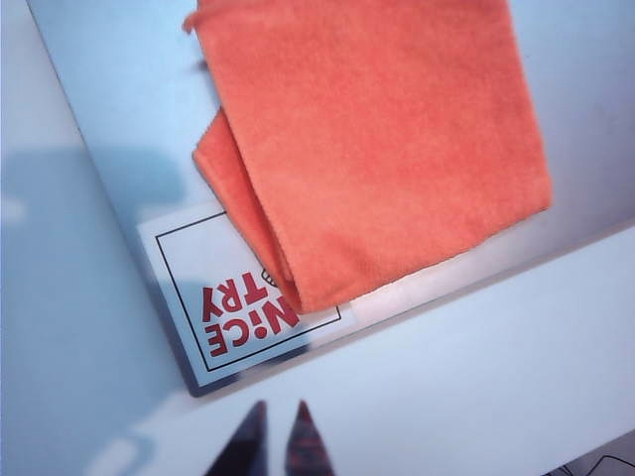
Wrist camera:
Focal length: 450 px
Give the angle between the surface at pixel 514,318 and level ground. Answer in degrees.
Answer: 0
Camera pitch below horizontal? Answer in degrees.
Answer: 83
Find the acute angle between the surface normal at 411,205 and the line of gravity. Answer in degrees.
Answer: 7
